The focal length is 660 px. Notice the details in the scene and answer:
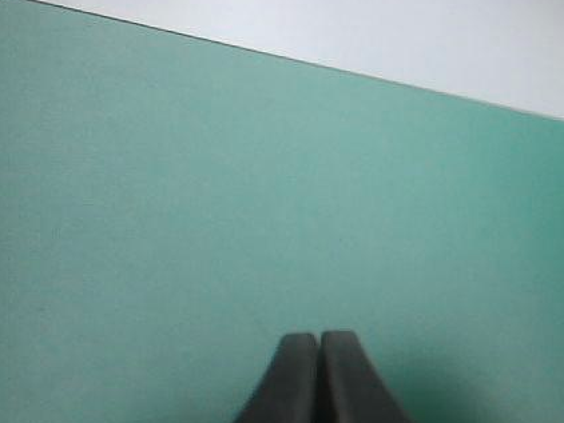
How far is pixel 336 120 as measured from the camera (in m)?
0.594

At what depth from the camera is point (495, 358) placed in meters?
0.548

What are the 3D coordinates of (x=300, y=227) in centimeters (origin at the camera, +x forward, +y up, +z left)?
(51.5, -1.3, -1.4)

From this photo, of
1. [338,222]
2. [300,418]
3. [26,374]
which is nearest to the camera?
[300,418]

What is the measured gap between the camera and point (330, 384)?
0.313ft

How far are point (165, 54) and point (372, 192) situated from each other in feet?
0.680

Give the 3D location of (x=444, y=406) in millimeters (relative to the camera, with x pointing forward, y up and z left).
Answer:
(500, -149, -123)

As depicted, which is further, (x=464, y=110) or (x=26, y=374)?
(x=464, y=110)

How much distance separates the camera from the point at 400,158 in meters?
0.611

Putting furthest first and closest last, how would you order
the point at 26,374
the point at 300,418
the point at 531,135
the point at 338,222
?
1. the point at 531,135
2. the point at 338,222
3. the point at 26,374
4. the point at 300,418

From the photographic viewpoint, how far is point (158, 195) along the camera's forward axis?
0.469 m

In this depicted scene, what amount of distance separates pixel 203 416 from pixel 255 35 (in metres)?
0.355

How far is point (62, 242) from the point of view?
16.53 inches

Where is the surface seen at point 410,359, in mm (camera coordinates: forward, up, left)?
(507, -114, -99)

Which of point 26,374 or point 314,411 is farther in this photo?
point 26,374

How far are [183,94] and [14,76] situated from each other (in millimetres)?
122

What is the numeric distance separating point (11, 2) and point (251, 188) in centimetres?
21.8

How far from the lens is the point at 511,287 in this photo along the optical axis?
1.962 ft

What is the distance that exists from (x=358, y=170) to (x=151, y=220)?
0.202 m

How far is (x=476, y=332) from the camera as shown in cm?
55.2

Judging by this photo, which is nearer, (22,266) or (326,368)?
(326,368)

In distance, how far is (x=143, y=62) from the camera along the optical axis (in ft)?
1.706

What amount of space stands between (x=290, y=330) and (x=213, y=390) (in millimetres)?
74
